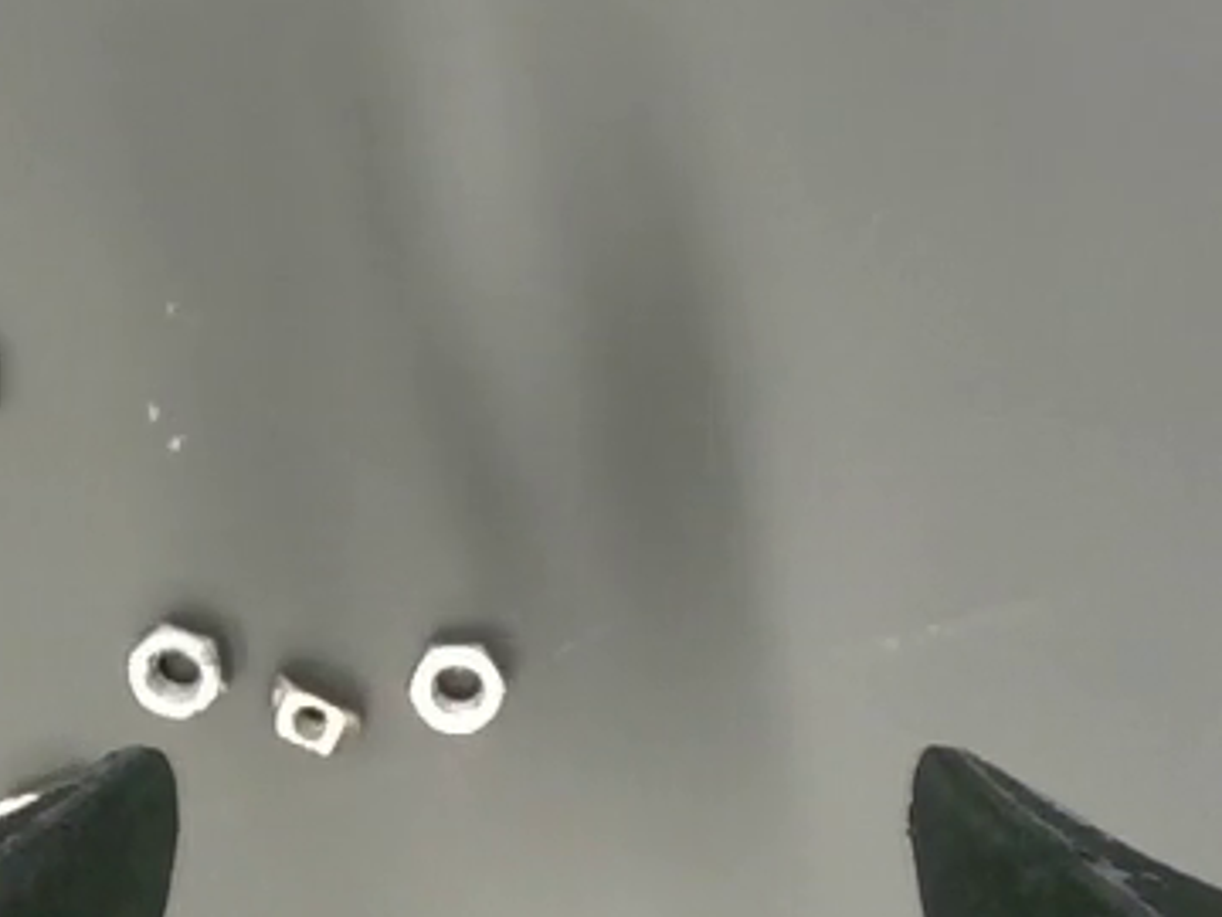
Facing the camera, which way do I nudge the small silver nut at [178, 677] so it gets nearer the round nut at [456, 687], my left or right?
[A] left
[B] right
[A]
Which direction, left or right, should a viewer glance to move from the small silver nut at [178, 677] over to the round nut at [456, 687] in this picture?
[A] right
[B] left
[A]
